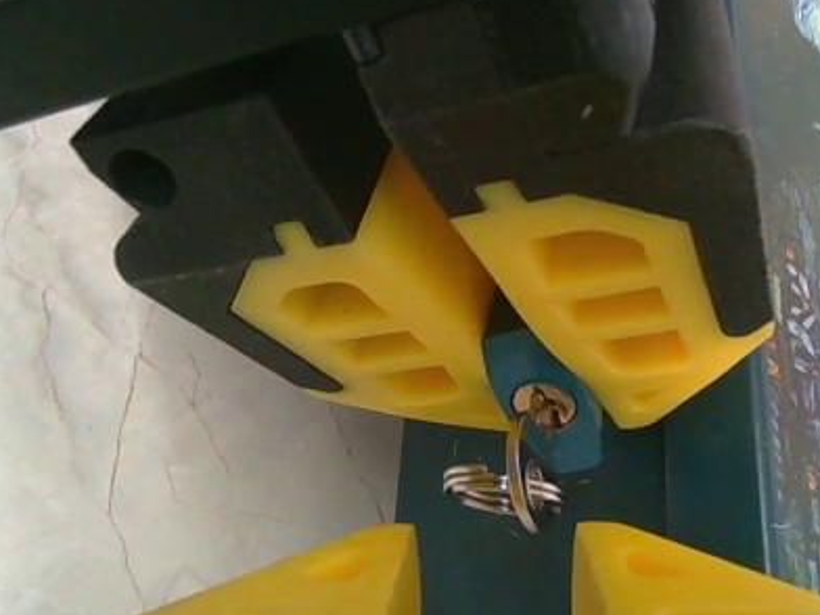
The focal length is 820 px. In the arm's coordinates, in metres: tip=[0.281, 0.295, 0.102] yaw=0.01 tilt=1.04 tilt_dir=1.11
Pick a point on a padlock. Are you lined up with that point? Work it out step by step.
Padlock: at (532, 379)
Going straight down, the gripper lands at: (214, 590)
Error right in the picture ≈ 0.002 m
Error up in the picture ≈ 0.021 m
Picture right, in the arm's axes = (cos(yaw), sin(yaw)) = (cos(0.01), sin(0.01)) = (1.000, 0.010)
Picture up, in the arm's axes = (-sin(yaw), cos(yaw)) = (-0.010, 1.000)
Move = error right × picture right + error up × picture up = 0.002 × (1.000, 0.010) + 0.021 × (-0.010, 1.000) = (0.002, 0.021) m
Goal = tip + move = (0.281, 0.295) + (0.002, 0.021) = (0.283, 0.316) m
Distance to move = √(0.002² + 0.021²) = 0.021 m
Lined up (within 0.02 m)? 0.021 ≥ 0.02, so no
